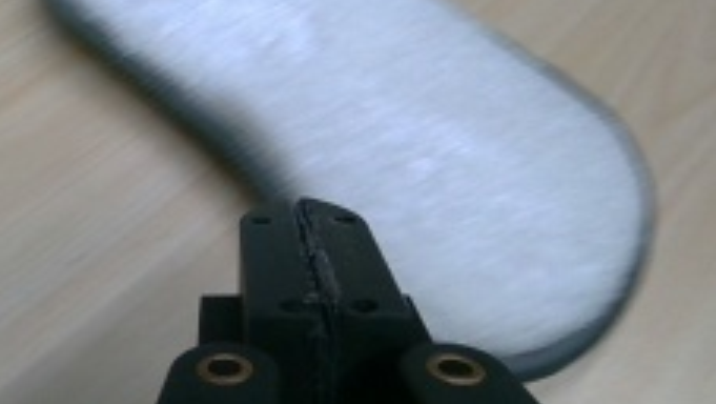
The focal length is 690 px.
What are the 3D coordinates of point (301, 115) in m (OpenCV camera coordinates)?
(-0.014, -0.021, 0.164)

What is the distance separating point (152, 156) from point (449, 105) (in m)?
0.075

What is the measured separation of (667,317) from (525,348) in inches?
1.95

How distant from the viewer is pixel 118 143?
0.159m

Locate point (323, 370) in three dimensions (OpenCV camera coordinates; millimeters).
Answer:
(-4, 20, 79)

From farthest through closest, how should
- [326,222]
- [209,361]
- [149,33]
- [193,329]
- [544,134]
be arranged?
[544,134] > [149,33] > [193,329] > [326,222] > [209,361]

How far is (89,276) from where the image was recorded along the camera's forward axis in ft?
0.459

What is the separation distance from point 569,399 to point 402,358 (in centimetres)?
10.0

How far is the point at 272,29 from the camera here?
6.87 inches

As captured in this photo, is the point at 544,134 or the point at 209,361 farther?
the point at 544,134

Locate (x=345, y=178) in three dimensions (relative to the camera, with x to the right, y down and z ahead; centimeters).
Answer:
(-0.4, -0.5, 15.8)

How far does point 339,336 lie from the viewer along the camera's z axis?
0.079m

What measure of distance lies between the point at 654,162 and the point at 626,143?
1.1 centimetres

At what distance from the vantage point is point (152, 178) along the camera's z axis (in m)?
0.157

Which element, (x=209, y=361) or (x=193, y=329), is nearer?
(x=209, y=361)

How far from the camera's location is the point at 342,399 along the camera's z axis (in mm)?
80

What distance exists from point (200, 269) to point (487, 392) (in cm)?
9.2

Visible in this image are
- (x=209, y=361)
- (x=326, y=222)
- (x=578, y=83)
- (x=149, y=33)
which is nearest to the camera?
(x=209, y=361)

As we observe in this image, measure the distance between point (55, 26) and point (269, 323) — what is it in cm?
13.1

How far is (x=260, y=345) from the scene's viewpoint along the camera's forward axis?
0.078 m

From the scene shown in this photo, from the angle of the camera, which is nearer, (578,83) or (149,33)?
(149,33)

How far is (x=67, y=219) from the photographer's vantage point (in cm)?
14.5

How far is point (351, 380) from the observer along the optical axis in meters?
0.080
